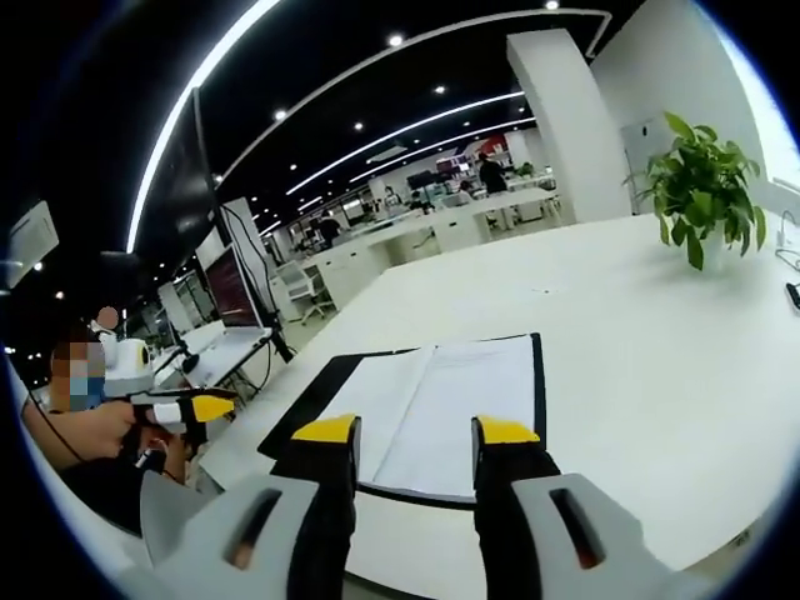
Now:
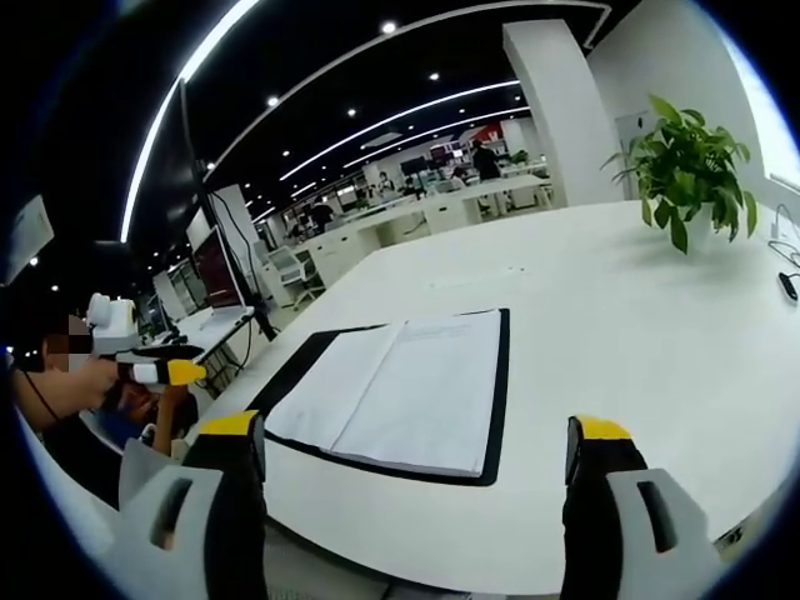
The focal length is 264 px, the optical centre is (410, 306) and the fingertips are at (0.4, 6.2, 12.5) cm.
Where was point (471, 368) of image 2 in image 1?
[511, 395]
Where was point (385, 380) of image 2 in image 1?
[423, 409]
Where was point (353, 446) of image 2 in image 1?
[396, 479]
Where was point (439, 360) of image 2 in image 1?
[477, 387]
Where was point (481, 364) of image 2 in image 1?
[518, 390]
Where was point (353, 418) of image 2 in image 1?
[392, 447]
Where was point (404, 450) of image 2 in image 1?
[453, 481]
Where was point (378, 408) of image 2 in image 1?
[419, 438]
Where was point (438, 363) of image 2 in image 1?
[476, 390]
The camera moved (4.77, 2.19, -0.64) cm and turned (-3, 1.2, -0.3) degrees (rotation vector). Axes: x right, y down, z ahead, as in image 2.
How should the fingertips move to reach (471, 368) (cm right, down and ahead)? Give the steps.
Match in image 1: (511, 395)
Lens distortion: too large to triangulate
Depth ≈ 34.4 cm
Right of the camera ≈ 8.4 cm
Down from the camera ≈ 8.4 cm
From the fingertips = (right, down, depth) − fingertips = (8.4, 8.4, 34.4) − (0.4, 6.2, 12.5) = (8.0, 2.2, 21.9) cm
If I closed now, would that point be between the fingertips? no
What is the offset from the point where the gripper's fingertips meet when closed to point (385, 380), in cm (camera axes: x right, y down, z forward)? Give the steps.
Match in image 1: (423, 409)
Lens distortion: small
Corrected for the turn = (423, 409) rotated by (3, -1.2, 0.3) degrees = (417, 393)
Disparity in x = 417 − 385 = 32 px
Pixels from centre = 417 − 410 = 7 px
Depth = (focal length × move right − pixels from centre × move ahead) ÷ disparity = (264 × 4.77 − 7 × (-0.64)) ÷ 32 = (1259.28 − (-4.48)) ÷ 32 = 1263.76 ÷ 32 = 39.5 cm
Right of the camera ≈ -3.8 cm
Down from the camera ≈ 11.4 cm
From the fingertips = (right, down, depth) − fingertips = (-3.8, 11.4, 39.5) − (0.4, 6.2, 12.5) = (-4.2, 5.2, 27.0) cm
If I closed now, would that point be between the fingertips? no
